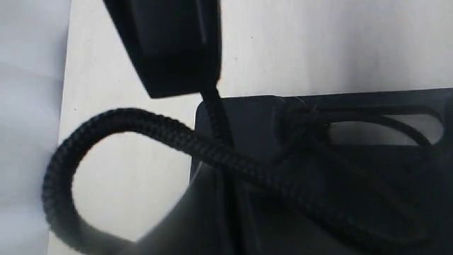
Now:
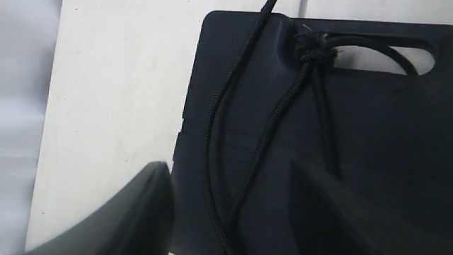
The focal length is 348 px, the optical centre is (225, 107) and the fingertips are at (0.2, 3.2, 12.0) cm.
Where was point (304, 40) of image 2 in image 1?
[297, 119]
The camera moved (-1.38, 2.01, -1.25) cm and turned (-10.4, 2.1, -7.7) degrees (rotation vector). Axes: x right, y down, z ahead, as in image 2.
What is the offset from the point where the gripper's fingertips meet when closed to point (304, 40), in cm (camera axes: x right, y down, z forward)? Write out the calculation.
Same point in image 1: (297, 119)
Lens distortion: small
With the camera's turn undone = (297, 119) rotated by (10.4, -2.1, 7.7) degrees = (286, 65)
Disparity in y = 65 - 40 = 25 px
Pixels from centre = 65 - 107 = -42 px
Depth = (focal length * move down - pixels from centre * move ahead) / disparity = (348 * 2.01 - (-42) * (-1.25)) / 25 = (699.48 - 52.5) / 25 = 646.98 / 25 = 25.9 cm
Right of the camera = (x - centre x) * depth / focal length = (304 - 225) * 25.9 / 348 = 5.9 cm
Down from the camera = (y - centre y) * depth / focal length = (40 - 107) * 25.9 / 348 = -5.0 cm
Offset = (right, down, depth) - fingertips = (5.9, -5.0, 25.9) - (0.2, 3.2, 12.0) = (5.7, -8.2, 13.9) cm
Would the fingertips close on that exact spot? no
